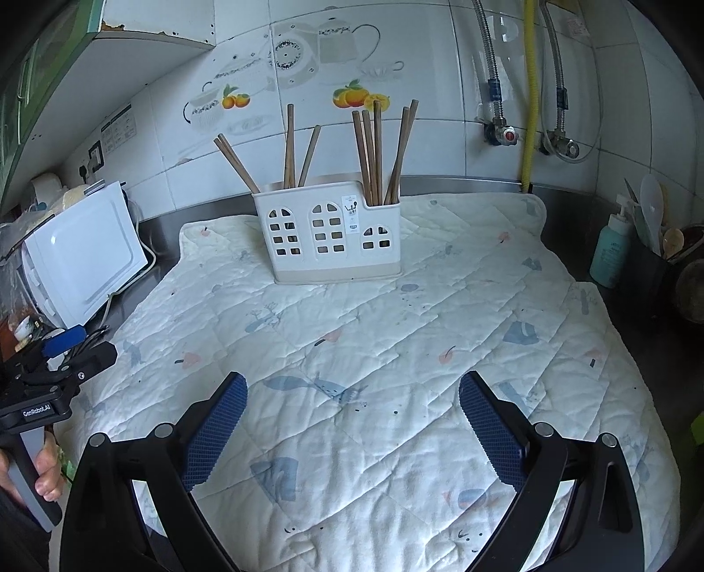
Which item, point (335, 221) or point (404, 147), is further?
point (335, 221)

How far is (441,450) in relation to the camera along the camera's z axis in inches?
6.95

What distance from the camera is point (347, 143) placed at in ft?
1.43

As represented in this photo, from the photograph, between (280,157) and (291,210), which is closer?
(291,210)

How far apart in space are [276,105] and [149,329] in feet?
1.49

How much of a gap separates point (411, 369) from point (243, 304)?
9.89 inches

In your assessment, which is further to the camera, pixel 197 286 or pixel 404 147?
pixel 197 286

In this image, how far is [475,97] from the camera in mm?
343

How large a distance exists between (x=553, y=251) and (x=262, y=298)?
526 mm

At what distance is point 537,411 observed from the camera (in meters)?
0.18

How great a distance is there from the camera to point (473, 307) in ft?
1.01

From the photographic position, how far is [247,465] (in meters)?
0.18

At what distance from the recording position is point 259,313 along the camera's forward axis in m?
0.34

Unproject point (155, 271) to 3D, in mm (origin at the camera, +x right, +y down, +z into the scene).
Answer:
(-506, -71, 565)

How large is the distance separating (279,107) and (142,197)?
1.508ft

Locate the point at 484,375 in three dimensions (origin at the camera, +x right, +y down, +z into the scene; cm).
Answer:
(12.5, 7.2, 22.6)

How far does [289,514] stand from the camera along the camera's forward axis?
14.5 cm
